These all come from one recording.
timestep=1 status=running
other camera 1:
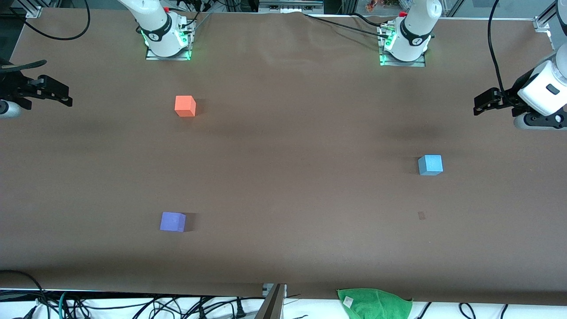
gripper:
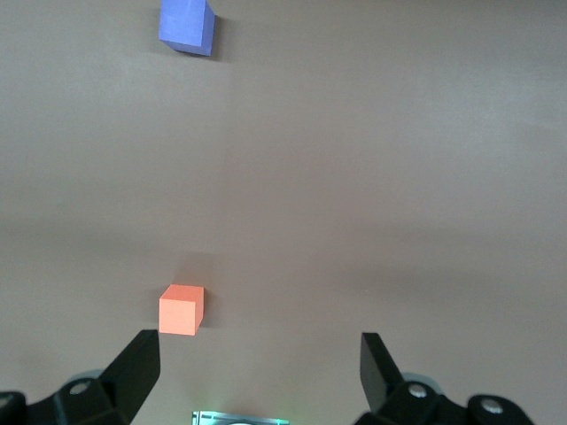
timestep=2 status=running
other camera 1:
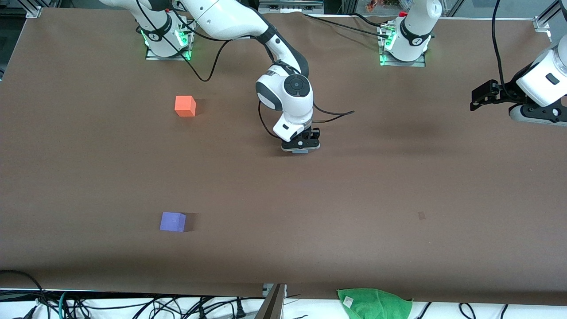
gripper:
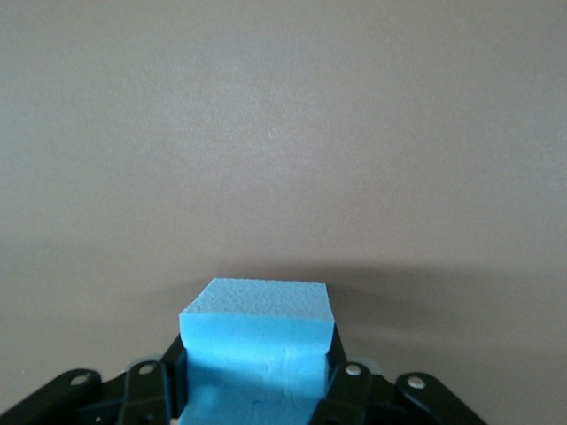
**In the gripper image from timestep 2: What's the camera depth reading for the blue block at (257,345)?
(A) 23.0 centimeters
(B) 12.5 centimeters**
B

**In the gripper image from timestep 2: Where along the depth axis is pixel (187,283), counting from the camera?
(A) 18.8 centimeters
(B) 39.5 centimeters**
A

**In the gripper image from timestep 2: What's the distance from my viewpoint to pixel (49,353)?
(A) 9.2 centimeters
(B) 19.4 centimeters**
B

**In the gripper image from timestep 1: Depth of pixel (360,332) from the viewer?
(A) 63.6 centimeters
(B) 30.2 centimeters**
A

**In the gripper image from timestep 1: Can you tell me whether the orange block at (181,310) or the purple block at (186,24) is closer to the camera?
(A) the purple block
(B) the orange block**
A

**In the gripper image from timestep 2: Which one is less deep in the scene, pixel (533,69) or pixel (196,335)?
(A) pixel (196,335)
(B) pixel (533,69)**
A

